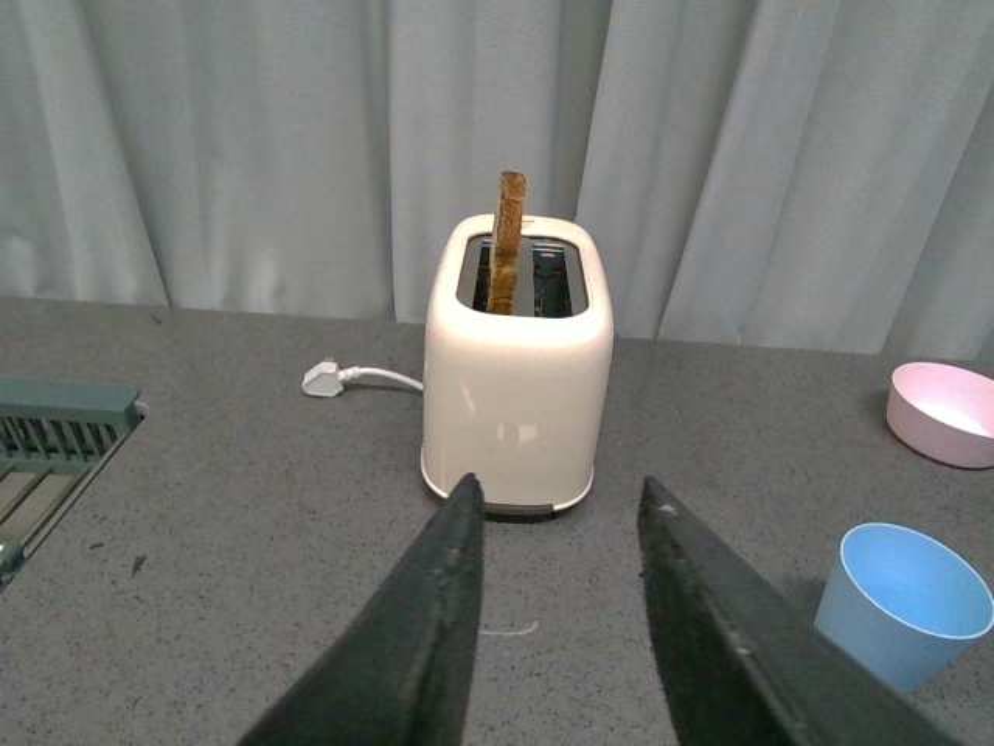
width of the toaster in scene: 12.1 centimeters
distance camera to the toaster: 40.0 centimeters
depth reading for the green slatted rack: 57.4 centimeters
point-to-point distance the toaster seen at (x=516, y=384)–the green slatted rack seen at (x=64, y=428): 45.4 centimeters
